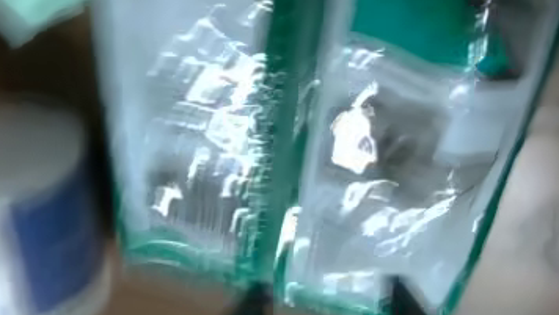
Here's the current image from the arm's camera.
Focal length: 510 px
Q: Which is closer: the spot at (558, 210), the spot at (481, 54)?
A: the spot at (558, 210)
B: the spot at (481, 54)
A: B: the spot at (481, 54)
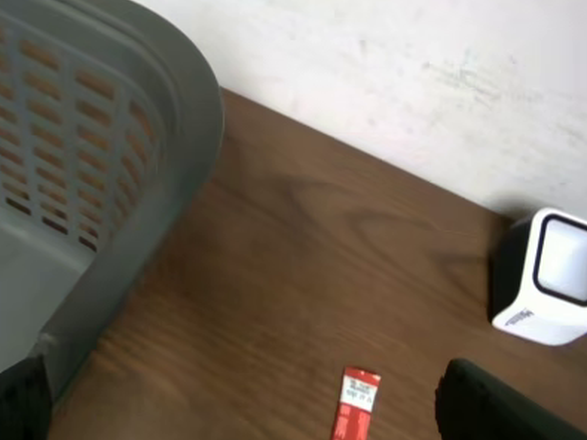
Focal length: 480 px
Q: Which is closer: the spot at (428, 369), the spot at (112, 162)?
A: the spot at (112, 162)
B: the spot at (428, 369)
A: A: the spot at (112, 162)
